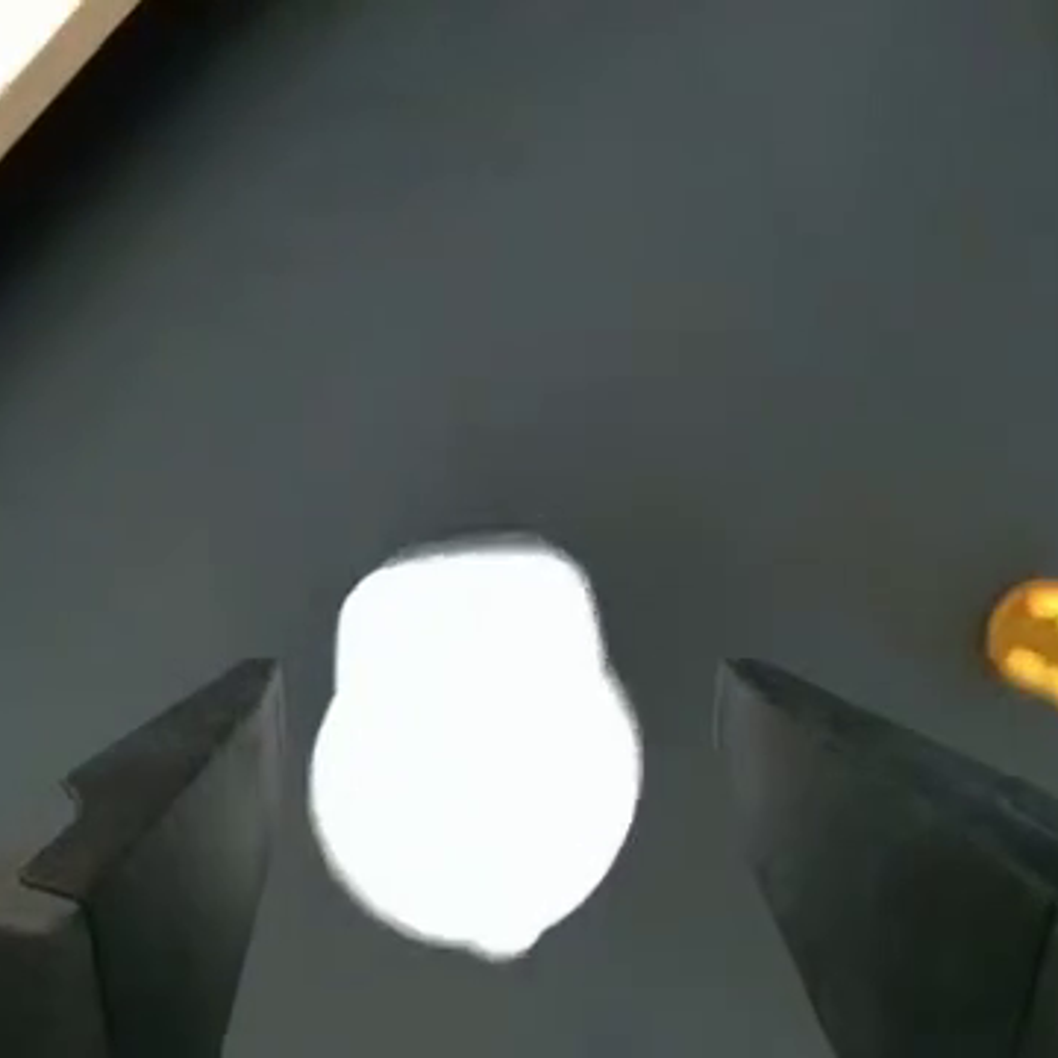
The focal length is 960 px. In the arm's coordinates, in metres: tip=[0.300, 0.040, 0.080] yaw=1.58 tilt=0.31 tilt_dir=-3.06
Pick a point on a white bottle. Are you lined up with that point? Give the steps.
White bottle: pixel (468, 733)
Where the gripper would land: (487, 683)
Gap right in the image: about -0.002 m
Gap up in the image: about -0.006 m
Image right, in the arm's axes = (cos(yaw), sin(yaw)) = (cos(1.58), sin(1.58)) = (-0.009, 1.000)
Image up, in the arm's axes = (-sin(yaw), cos(yaw)) = (-1.000, -0.009)
Move = gap right * image right + gap up * image up = -0.002 * (-0.009, 1.000) + (-0.006) * (-1.000, -0.009) = (0.006, -0.002) m
Goal = tip + move = (0.300, 0.040) + (0.006, -0.002) = (0.306, 0.038) m
Distance to move = sqrt(0.006^2 + (-0.002)^2) = 0.006 m
Lined up (within 0.02 m)? 0.006 < 0.02, so yes
